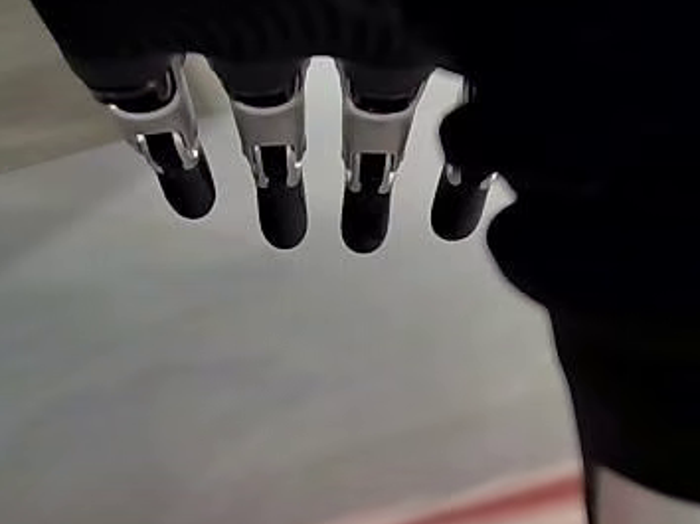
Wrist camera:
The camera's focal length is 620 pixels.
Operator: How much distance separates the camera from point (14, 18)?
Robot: 0.182 m
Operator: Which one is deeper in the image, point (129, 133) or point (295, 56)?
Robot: Point (129, 133)
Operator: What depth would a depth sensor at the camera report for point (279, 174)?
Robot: 0.162 m
